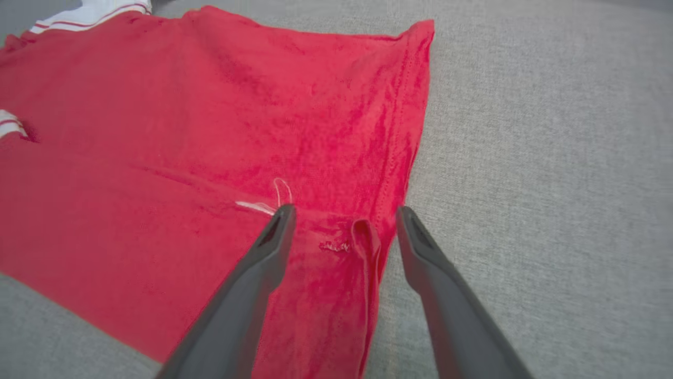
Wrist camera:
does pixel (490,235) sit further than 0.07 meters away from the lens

yes

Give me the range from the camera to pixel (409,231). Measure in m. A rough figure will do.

0.09 meters

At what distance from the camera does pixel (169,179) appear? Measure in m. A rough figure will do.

0.16 meters

